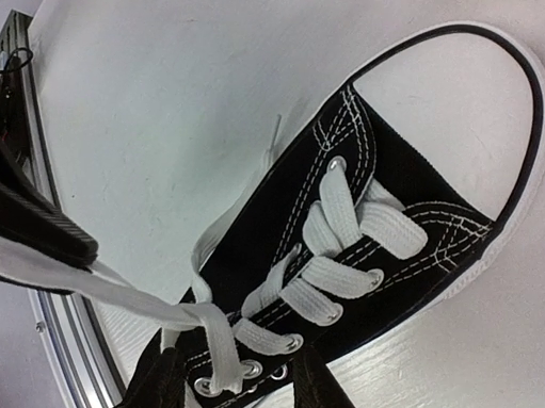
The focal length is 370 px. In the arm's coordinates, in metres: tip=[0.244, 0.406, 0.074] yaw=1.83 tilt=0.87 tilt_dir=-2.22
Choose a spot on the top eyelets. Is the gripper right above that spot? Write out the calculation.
Top eyelets: at (253, 372)
Going straight down, the gripper lands at: (273, 348)
Error right in the picture ≈ -0.009 m
Error up in the picture ≈ -0.010 m
Picture right, in the arm's axes = (cos(yaw), sin(yaw)) = (cos(1.83), sin(1.83)) = (-0.256, 0.967)
Picture up, in the arm's axes = (-sin(yaw), cos(yaw)) = (-0.967, -0.256)
Move = error right · picture right + error up · picture up = -0.009 · (-0.256, 0.967) + (-0.010) · (-0.967, -0.256) = (0.012, -0.006) m
New position = tip + move = (0.244, 0.406) + (0.012, -0.006) = (0.256, 0.400) m
Distance to move = √(0.012² + (-0.006)²) = 0.013 m
Lined up (within 0.02 m)? 0.013 < 0.02, so yes
